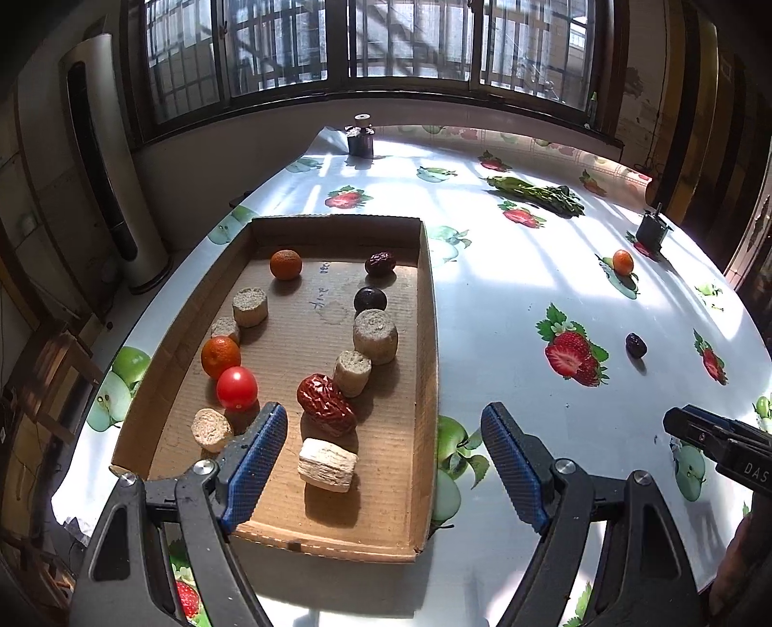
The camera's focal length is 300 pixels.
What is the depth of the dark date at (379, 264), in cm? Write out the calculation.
Physical span ~ 2.9 cm
Opposite edges: (365, 264), (395, 264)
Span in pixels = 395 - 365 = 30 px
Depth = focal length * physical span / span in pixels = 300 * 2.9 / 30 = 29.0 cm
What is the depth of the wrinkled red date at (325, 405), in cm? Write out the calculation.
Physical span ~ 4.2 cm
Opposite edges: (306, 377), (345, 433)
Span in pixels = sqrt((345 - 306)**2 + (433 - 377)**2) = 68 px
Depth = focal length * physical span / span in pixels = 300 * 4.2 / 68 = 18.5 cm
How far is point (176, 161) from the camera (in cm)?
117.3
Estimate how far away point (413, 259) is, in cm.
30.3
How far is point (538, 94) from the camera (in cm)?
91.7
